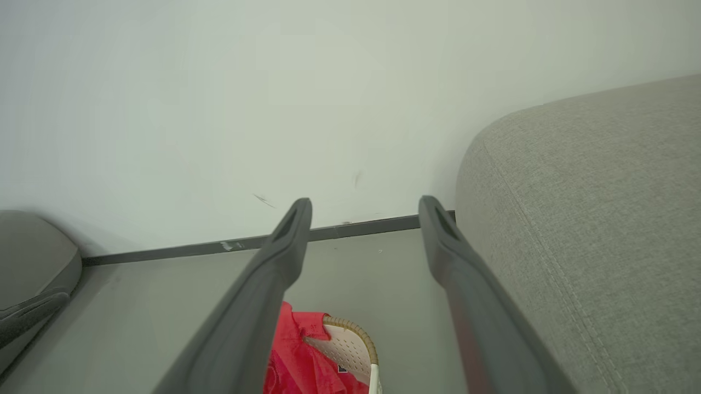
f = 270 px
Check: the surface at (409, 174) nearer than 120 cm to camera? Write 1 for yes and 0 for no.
1
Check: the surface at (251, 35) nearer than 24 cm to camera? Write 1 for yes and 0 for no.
0
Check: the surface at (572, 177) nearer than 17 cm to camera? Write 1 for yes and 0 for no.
0
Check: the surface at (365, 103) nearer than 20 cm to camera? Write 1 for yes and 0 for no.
0
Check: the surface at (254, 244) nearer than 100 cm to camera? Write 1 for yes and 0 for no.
1
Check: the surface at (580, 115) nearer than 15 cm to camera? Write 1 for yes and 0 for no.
0
